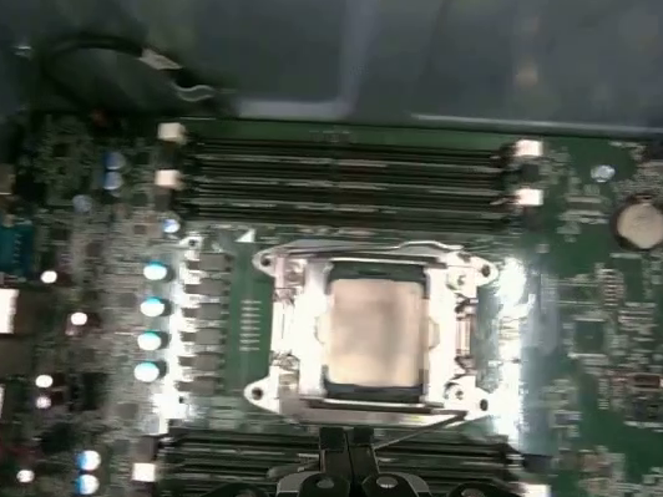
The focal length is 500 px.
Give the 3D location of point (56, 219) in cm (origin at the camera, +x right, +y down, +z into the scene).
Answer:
(-12.0, -1.2, 21.1)

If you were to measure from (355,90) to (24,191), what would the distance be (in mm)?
142

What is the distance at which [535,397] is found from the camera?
207 millimetres

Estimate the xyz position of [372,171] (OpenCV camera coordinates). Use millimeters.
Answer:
(17, -33, 217)

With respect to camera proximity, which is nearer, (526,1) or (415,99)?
(526,1)

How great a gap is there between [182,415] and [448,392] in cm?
10.9

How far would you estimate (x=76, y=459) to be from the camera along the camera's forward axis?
19.5 cm

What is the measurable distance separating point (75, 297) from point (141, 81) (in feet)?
0.308

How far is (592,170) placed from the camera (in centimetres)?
22.2

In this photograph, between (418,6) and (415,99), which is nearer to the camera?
(418,6)

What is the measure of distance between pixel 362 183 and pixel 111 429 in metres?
0.147

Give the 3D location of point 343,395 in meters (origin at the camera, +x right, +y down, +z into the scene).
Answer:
(0.005, 0.060, 0.202)

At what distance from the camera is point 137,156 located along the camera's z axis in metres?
0.216

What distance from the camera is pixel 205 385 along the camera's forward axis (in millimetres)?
199

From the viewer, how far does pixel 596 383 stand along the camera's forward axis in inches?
8.22

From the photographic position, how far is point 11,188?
0.620ft

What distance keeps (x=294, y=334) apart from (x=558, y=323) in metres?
0.112

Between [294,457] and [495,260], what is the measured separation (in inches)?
4.64

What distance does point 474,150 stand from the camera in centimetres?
21.8

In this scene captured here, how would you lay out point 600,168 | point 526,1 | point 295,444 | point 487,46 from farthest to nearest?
point 600,168 > point 295,444 > point 487,46 > point 526,1

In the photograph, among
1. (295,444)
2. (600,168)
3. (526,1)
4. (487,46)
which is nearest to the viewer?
(526,1)

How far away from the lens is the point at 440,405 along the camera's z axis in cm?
20.1
